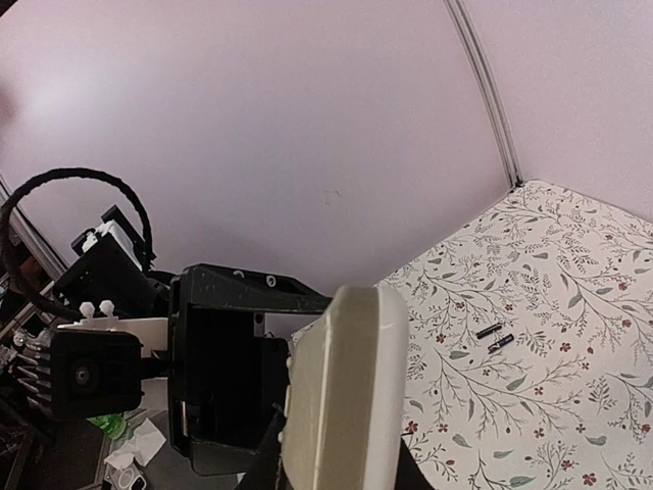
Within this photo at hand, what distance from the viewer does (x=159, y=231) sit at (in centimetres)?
63.5

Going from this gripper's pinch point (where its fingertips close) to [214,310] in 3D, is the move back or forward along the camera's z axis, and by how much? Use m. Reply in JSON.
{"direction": "forward", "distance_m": 0.078}

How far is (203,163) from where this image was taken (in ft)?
2.028

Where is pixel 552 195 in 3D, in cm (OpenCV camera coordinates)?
(50.9, -10.7, 67.2)

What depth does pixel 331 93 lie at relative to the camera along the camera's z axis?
25.12 inches

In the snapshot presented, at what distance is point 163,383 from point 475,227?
0.716 m

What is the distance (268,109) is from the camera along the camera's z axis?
61.7 centimetres

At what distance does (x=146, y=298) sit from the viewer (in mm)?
215

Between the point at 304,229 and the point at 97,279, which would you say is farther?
the point at 304,229

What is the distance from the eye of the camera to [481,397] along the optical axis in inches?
16.52

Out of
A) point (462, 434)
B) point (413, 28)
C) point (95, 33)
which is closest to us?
point (462, 434)

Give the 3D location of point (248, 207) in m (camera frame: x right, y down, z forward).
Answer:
(-0.156, -0.069, 0.673)

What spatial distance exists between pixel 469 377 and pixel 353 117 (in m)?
0.519

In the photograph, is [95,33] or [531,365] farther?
[95,33]

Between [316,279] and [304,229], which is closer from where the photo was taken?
[304,229]

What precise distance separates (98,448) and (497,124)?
4.527 ft

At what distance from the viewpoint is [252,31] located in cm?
55.3

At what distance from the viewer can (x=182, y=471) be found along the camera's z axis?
0.535 meters

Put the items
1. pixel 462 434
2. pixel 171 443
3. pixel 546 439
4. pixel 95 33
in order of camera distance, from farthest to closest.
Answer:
pixel 95 33 → pixel 462 434 → pixel 546 439 → pixel 171 443

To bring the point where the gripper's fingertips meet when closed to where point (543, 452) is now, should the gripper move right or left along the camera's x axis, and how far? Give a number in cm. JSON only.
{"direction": "right", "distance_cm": 25.7}

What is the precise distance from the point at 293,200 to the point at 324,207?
69 millimetres

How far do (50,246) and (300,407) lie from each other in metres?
0.765

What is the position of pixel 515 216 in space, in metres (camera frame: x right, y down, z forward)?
(0.413, -0.057, 0.688)

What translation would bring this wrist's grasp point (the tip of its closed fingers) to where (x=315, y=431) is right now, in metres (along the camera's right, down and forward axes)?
(-0.003, -0.022, -0.043)

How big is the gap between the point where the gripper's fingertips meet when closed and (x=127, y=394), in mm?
93

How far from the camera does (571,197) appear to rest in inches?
24.92

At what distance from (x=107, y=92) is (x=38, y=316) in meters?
0.609
